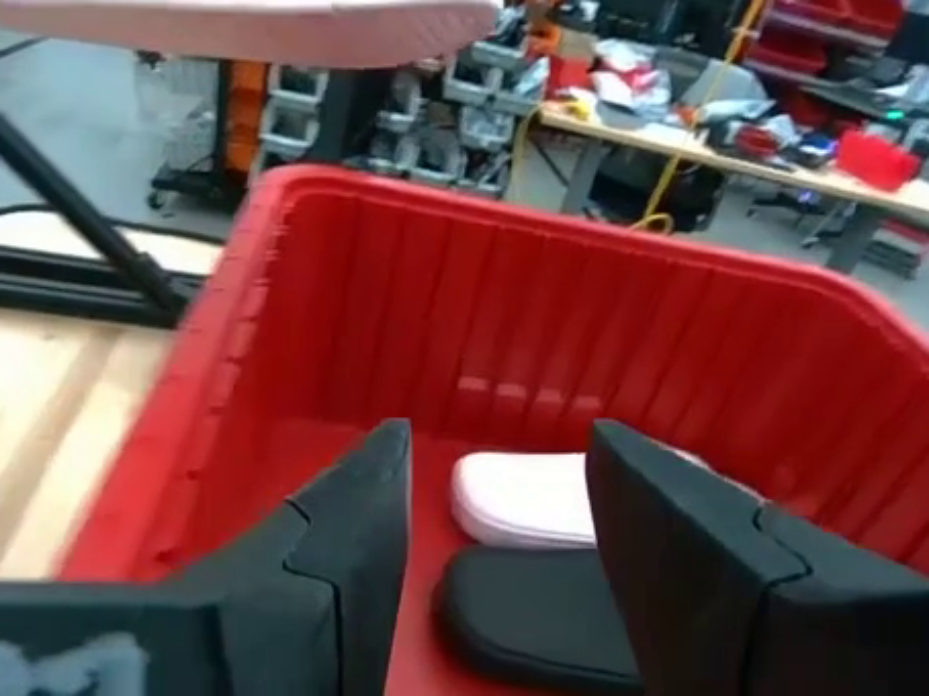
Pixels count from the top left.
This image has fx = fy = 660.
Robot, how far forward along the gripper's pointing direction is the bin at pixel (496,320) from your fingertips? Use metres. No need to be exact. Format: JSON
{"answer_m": 0.34}
